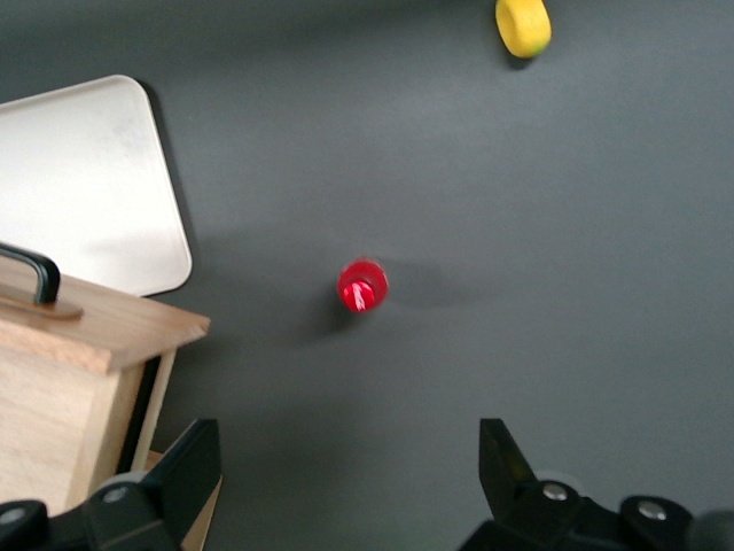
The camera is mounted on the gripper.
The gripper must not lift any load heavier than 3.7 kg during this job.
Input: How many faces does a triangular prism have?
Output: A triangular prism has five faces.
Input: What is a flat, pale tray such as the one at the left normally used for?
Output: It is normally used for holding or carrying items.
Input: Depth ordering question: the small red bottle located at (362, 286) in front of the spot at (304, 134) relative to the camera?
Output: yes
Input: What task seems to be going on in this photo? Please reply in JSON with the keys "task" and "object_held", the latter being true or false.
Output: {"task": "tabletop object manipulation with a gripper", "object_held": false}
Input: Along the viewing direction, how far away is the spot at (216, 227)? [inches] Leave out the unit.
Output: 22.2
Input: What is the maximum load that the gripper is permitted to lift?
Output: 3.7 kg
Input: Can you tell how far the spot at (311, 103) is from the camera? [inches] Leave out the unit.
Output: 21.7
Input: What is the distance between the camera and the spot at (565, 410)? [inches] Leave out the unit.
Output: 22.8
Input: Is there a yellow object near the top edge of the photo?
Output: Yes, a yellow object is visible near the top edge.
